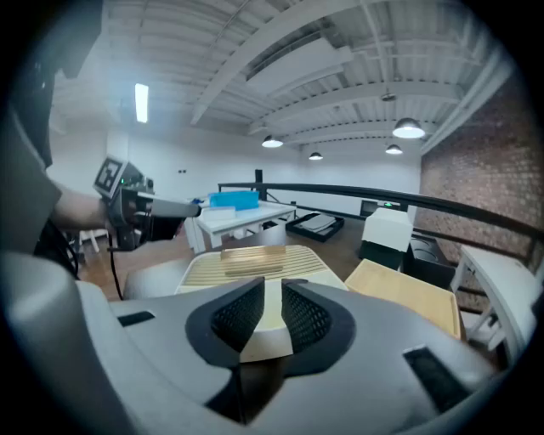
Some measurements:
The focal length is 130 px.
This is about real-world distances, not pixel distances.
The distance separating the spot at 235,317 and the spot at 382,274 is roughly 317 mm.
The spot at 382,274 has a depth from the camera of 220 mm.
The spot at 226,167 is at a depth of 4127 mm.
